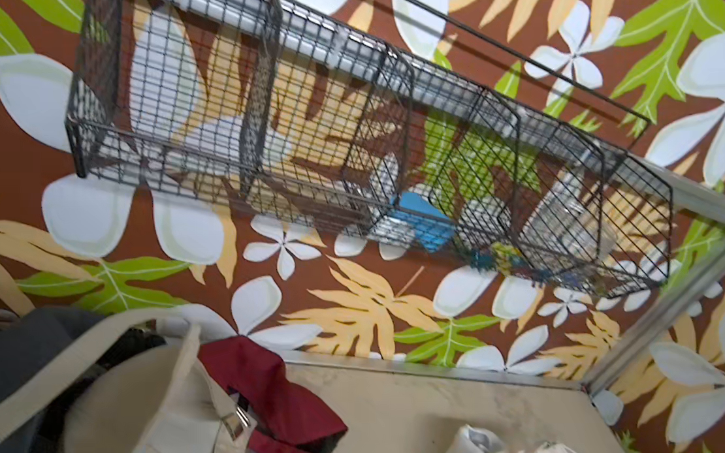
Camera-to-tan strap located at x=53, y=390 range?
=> 0.257 m
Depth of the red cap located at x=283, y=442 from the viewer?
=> 0.426 m
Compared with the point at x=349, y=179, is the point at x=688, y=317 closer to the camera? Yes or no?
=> no
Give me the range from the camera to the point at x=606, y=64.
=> 0.519 m
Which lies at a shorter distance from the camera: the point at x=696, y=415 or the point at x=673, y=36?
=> the point at x=673, y=36
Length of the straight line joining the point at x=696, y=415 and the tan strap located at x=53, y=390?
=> 0.930 m
